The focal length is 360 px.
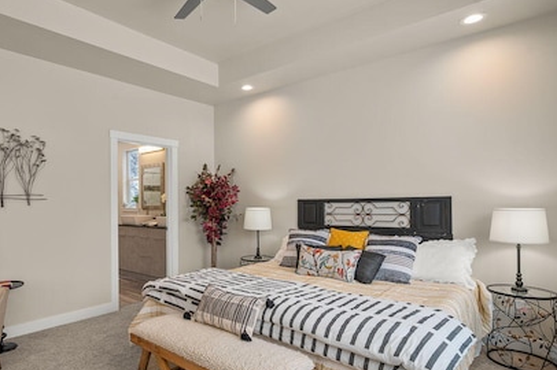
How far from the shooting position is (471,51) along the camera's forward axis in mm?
3603

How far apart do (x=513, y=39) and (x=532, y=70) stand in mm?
322

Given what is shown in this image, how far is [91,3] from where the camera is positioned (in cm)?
299

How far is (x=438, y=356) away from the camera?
169 cm

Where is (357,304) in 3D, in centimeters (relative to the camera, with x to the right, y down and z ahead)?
(45, 72, 221)

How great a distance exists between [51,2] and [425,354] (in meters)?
3.69

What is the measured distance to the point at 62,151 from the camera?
353 centimetres

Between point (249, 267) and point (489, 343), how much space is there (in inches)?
84.8

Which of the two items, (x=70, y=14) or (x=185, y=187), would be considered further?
(x=185, y=187)

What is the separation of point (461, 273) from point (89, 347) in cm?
322

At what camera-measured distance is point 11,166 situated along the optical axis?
3.11 metres

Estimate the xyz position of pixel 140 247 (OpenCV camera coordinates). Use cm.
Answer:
(-239, 107, 573)

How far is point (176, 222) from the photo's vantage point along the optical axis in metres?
4.79

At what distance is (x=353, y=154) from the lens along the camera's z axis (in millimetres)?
4190

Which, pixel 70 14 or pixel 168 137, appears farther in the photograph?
pixel 168 137

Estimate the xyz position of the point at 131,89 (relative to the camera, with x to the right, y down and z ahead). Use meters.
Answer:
(-1.87, -1.20, 4.25)

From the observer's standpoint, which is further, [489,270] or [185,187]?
[185,187]

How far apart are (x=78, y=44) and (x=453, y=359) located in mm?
3642

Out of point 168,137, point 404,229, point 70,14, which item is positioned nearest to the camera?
point 70,14

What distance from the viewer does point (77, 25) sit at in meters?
3.01

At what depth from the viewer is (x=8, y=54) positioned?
312 cm

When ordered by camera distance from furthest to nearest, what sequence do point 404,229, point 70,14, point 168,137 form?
1. point 168,137
2. point 404,229
3. point 70,14

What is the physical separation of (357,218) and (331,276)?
3.69 ft
